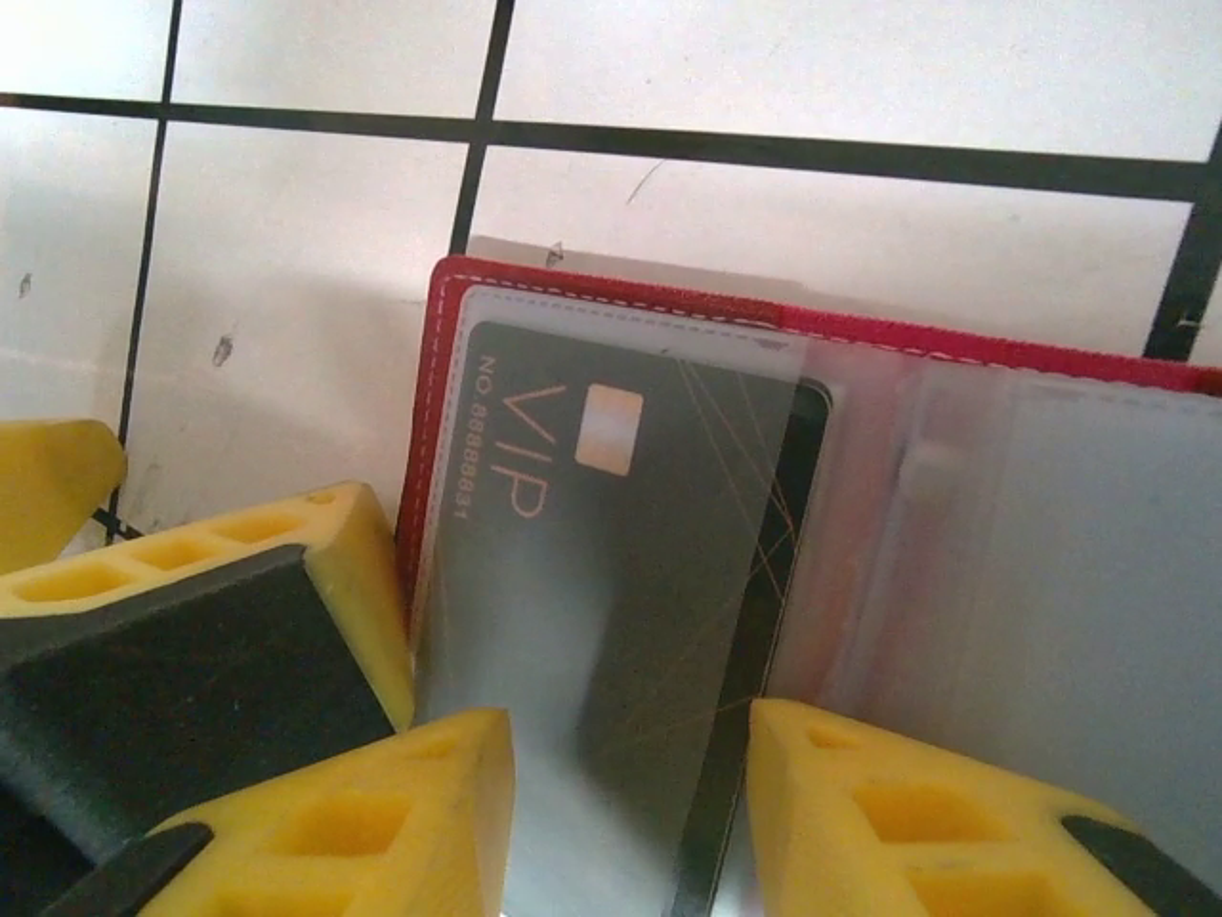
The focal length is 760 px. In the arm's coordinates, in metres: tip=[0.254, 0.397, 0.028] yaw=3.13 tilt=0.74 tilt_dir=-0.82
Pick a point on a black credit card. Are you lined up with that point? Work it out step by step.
Black credit card: pixel (611, 554)
Going straight down, the gripper lands at: (663, 725)
Gap right in the picture ≈ -0.006 m
Gap up in the picture ≈ 0.023 m
Picture right, in the arm's axes = (cos(yaw), sin(yaw)) = (cos(3.13), sin(3.13)) = (-1.000, 0.012)
Picture up, in the arm's axes = (-sin(yaw), cos(yaw)) = (-0.012, -1.000)
Move = gap right * picture right + gap up * picture up = -0.006 * (-1.000, 0.012) + 0.023 * (-0.012, -1.000) = (0.006, -0.023) m
New position = tip + move = (0.254, 0.397) + (0.006, -0.023) = (0.260, 0.374) m
Length of the move = sqrt(0.006^2 + (-0.023)^2) = 0.024 m
Lined up (within 0.02 m)? 0.024 >= 0.02, so no
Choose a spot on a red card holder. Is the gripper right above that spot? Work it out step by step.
Red card holder: pixel (991, 354)
Going straight down, the gripper lands at: (663, 725)
Gap right in the picture ≈ 0.040 m
Gap up in the picture ≈ 0.045 m
Picture right, in the arm's axes = (cos(yaw), sin(yaw)) = (cos(3.13), sin(3.13)) = (-1.000, 0.012)
Picture up, in the arm's axes = (-sin(yaw), cos(yaw)) = (-0.012, -1.000)
Move = gap right * picture right + gap up * picture up = 0.040 * (-1.000, 0.012) + 0.045 * (-0.012, -1.000) = (-0.041, -0.045) m
New position = tip + move = (0.254, 0.397) + (-0.041, -0.045) = (0.213, 0.352) m
Length of the move = sqrt((-0.041)^2 + (-0.045)^2) = 0.061 m
Lined up (within 0.02 m)? 0.061 >= 0.02, so no
